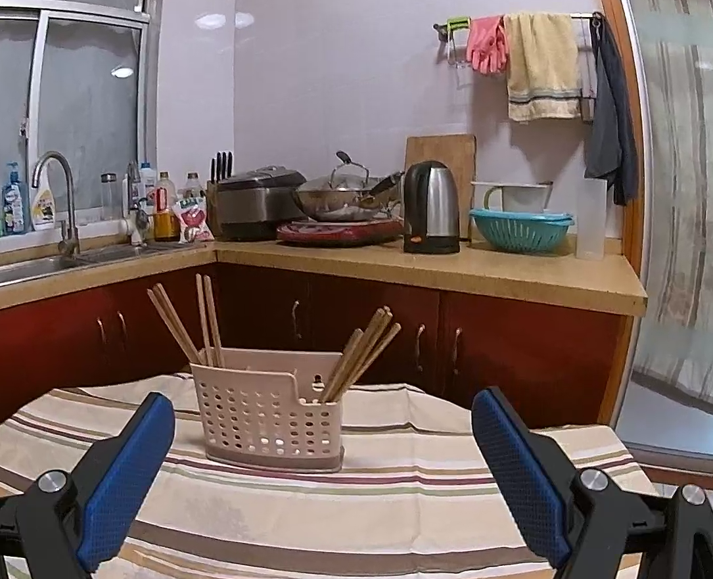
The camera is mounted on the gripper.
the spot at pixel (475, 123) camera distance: 48.3 in
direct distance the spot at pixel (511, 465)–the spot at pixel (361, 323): 33.3 in
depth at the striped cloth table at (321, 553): 13.6 in
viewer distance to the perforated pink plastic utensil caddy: 18.0 in
